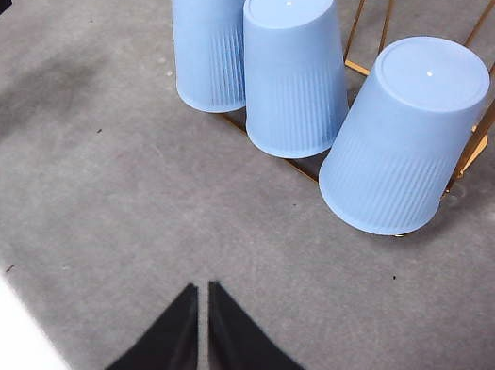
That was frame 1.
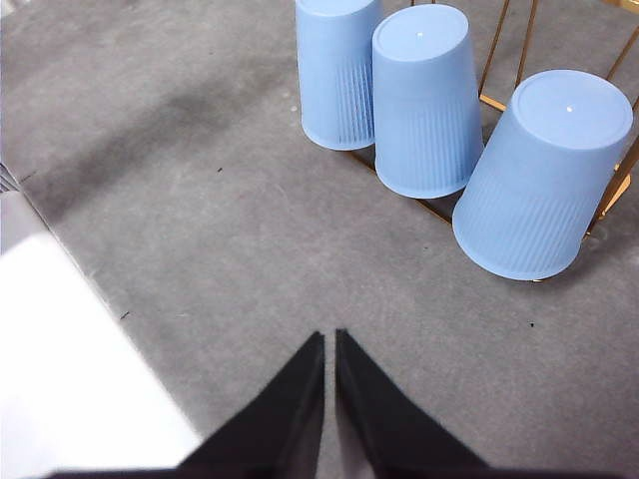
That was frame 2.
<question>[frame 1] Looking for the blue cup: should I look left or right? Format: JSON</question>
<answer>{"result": "right"}</answer>
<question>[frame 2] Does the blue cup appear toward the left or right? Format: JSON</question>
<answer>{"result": "right"}</answer>
